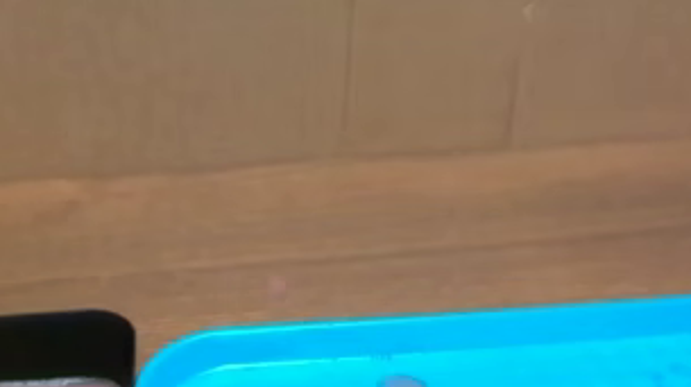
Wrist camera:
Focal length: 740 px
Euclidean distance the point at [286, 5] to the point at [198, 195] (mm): 164
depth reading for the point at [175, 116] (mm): 597
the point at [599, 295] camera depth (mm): 467
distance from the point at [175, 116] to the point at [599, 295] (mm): 340
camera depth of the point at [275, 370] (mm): 375
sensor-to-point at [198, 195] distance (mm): 565
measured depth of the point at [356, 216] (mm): 545
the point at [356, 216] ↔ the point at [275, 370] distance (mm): 190
